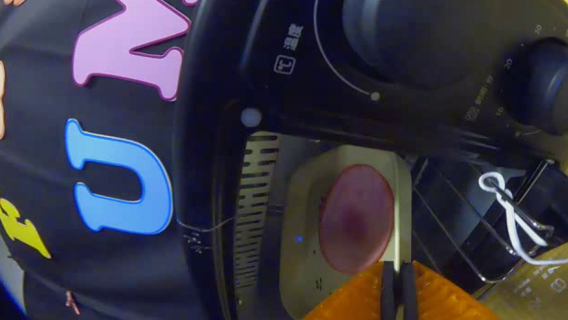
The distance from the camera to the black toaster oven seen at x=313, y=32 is 6.2 centimetres.
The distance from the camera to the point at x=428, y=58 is 5.8 centimetres.
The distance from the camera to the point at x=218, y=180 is 8.3 centimetres.
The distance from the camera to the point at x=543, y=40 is 6.6 centimetres.
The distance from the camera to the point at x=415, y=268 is 12.1 centimetres.
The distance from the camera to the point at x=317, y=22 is 6.1 centimetres.
